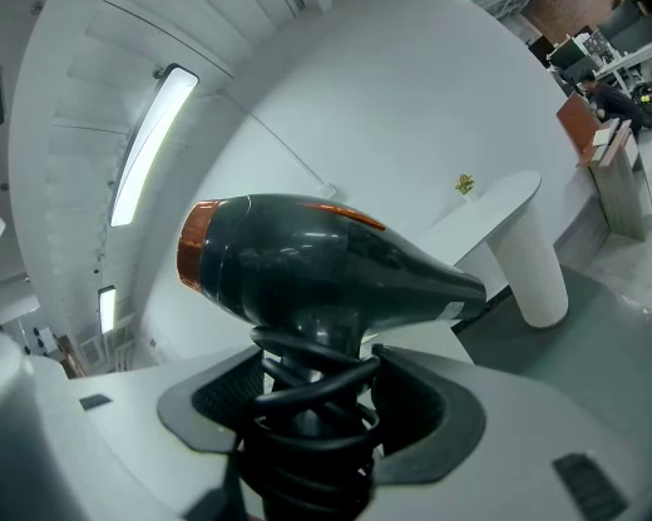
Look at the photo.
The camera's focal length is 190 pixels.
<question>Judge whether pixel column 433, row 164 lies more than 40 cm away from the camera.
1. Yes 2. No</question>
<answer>1</answer>
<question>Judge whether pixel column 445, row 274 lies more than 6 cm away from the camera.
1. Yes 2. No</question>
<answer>1</answer>
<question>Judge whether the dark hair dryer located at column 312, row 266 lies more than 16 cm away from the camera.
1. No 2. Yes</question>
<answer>1</answer>
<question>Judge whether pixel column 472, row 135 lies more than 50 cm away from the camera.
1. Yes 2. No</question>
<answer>1</answer>
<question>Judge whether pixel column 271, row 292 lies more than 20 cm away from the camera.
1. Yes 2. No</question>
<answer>2</answer>
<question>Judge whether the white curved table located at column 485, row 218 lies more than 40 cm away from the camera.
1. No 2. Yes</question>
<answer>2</answer>
